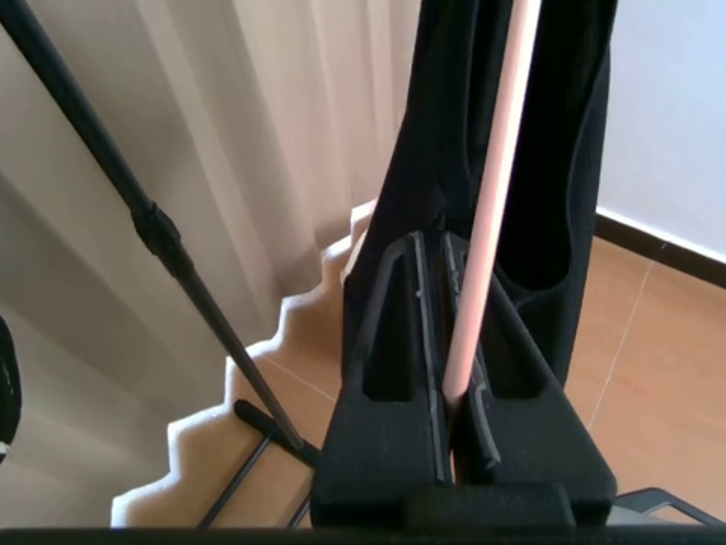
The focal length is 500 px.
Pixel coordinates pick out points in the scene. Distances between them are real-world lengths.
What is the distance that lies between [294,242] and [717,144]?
981 mm

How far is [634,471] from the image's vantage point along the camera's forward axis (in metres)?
1.049

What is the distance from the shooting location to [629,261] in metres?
1.369

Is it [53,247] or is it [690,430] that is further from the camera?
[690,430]

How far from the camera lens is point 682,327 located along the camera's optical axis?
123.1cm

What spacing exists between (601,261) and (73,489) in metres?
1.368

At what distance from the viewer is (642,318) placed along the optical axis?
1.261 meters

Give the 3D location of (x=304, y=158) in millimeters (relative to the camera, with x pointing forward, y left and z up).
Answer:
(1048, 122, 243)

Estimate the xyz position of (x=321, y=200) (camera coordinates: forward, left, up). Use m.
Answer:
(1.196, 0.099, 0.175)

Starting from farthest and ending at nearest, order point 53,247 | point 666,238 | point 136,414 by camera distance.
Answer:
point 666,238 → point 136,414 → point 53,247

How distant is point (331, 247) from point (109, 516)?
79.2cm

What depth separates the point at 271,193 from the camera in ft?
3.269

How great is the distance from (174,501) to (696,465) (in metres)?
1.154

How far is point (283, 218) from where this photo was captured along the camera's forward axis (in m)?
1.077

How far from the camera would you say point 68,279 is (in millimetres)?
705

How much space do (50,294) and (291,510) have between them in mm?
662

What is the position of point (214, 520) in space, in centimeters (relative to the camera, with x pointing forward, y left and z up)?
(106.3, 31.6, -52.6)

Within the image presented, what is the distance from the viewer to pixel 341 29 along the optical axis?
3.109 ft

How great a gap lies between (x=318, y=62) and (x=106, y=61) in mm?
427

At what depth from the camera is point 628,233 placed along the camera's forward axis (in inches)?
53.45

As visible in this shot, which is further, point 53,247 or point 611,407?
point 611,407

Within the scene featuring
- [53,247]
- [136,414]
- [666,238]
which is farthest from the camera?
[666,238]

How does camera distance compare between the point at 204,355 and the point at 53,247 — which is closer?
the point at 53,247
